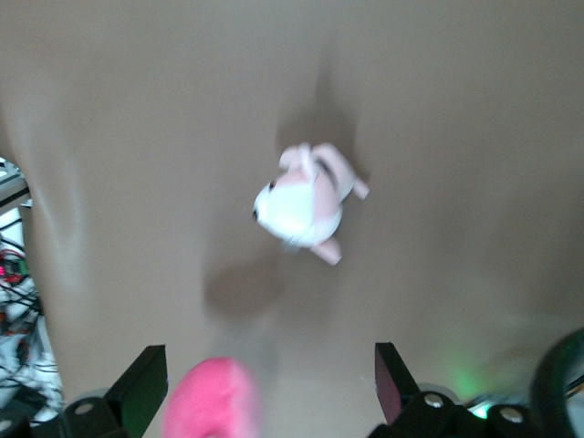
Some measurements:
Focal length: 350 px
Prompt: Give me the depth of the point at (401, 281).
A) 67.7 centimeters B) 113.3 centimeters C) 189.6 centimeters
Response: A

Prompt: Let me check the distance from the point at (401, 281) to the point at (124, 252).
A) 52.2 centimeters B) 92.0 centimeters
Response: A

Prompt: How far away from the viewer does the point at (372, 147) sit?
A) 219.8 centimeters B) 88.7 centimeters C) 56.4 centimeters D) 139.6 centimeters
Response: C

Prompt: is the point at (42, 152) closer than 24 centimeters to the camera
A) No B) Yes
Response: A

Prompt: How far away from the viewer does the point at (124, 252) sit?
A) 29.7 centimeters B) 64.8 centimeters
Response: B

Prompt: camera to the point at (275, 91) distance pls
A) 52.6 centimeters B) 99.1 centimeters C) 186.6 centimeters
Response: A

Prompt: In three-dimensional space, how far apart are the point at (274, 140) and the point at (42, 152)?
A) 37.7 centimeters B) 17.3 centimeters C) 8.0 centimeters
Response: A

